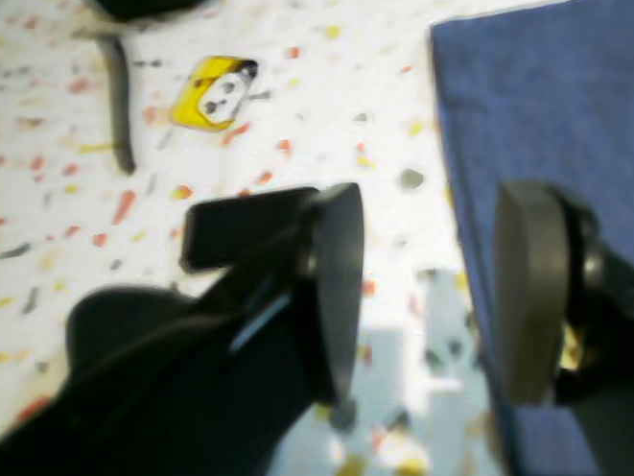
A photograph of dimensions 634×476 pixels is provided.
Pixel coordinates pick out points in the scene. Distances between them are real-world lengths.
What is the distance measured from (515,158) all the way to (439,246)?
0.180ft

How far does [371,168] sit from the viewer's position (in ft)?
0.852

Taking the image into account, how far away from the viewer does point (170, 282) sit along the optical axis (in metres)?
0.278

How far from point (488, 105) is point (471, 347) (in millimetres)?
121

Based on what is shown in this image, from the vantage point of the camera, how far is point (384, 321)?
0.734 ft

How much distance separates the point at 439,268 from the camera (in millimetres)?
223

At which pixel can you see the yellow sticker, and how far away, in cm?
[217, 91], 32.6 cm

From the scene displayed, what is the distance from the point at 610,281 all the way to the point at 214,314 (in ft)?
0.205

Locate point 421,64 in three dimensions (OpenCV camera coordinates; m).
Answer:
(0.056, -0.092, 0.275)

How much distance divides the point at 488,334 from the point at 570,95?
123 millimetres

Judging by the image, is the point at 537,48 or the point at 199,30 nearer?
the point at 537,48

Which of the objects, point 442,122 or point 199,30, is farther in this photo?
point 199,30

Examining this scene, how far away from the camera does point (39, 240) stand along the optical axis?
1.080 ft

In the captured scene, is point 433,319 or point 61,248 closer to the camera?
point 433,319

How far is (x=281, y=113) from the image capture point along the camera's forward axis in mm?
299

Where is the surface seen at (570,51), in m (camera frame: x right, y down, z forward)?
(0.125, -0.094, 0.241)

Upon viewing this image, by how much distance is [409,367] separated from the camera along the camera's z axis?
0.211m

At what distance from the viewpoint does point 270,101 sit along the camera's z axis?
0.307 m
